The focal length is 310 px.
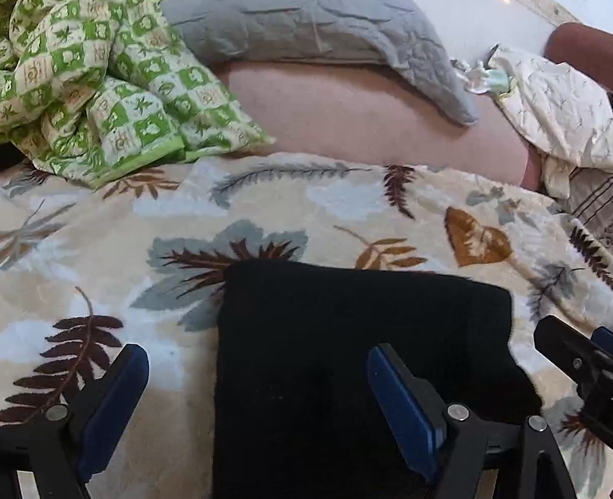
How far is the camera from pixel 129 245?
26.2 centimetres

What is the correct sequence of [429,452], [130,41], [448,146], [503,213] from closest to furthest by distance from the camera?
[429,452] → [130,41] → [503,213] → [448,146]

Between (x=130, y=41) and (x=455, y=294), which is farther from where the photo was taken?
(x=130, y=41)

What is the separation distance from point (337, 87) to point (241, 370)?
0.48m

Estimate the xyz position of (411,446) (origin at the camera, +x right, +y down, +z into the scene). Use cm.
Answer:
(3.3, 5.6, 7.4)

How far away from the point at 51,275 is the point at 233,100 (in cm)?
33.6

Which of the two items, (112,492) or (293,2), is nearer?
(112,492)

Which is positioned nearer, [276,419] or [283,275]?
[276,419]

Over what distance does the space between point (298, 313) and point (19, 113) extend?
1.363 feet

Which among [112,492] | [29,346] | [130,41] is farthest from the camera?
[130,41]

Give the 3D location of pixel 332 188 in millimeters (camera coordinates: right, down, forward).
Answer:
(35, -78, 401)

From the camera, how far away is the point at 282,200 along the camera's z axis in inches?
14.17

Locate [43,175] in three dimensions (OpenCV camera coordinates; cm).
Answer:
(-38.0, -11.7, 33.2)

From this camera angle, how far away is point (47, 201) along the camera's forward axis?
0.946ft

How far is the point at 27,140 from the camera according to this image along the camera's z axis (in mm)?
327

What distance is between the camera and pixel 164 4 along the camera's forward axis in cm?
37.9

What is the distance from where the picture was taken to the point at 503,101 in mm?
504

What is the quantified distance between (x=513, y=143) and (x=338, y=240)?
51.2cm

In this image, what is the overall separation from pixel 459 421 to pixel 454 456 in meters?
0.01

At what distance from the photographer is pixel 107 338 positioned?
7.18 inches

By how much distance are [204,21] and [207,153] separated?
228mm

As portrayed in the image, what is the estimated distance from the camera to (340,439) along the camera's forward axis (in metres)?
0.13

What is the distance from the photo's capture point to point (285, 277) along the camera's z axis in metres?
0.18
